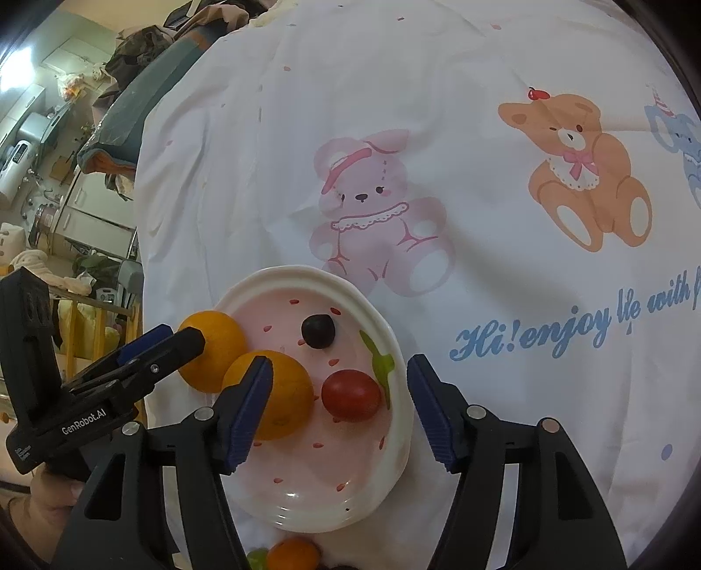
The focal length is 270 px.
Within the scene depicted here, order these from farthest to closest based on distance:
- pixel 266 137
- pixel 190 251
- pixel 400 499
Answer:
pixel 190 251
pixel 266 137
pixel 400 499

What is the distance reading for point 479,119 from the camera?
0.491ft

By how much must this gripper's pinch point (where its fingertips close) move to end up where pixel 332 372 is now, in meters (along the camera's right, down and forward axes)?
(-0.007, 0.019, 0.052)

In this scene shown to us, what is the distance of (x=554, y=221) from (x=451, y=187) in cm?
7.1

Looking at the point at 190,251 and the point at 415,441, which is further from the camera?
the point at 190,251

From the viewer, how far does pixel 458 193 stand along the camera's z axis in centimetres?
15.3

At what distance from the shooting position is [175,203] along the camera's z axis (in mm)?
301

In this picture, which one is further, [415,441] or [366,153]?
[366,153]

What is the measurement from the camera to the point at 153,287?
10.60 inches

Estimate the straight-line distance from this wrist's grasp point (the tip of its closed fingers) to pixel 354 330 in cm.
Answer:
4.4

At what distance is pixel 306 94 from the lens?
0.804 feet

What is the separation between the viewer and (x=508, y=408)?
115 millimetres

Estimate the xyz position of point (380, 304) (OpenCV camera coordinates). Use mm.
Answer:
(25, 7, 167)

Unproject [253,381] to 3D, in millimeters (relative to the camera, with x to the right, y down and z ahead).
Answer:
(-33, 34, 96)

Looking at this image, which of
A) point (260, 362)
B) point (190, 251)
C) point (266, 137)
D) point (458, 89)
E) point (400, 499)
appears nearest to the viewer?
point (260, 362)

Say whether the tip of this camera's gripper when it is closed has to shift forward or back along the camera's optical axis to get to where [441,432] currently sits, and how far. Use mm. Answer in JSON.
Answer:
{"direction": "back", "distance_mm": 55}

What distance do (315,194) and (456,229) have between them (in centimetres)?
11.9

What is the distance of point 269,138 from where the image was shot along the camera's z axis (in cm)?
22.6

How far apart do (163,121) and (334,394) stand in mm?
467

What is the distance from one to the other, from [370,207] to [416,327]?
0.294ft

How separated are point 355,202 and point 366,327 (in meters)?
0.092

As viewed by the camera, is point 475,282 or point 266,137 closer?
point 475,282

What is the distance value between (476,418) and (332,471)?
13.2 centimetres

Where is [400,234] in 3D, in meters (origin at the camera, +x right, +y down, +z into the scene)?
(0.039, -0.037, 0.169)

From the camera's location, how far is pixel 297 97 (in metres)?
0.242

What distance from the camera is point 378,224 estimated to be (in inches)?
7.02

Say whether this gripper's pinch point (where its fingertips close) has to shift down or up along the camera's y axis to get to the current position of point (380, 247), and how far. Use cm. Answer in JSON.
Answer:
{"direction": "up", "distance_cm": 6.6}
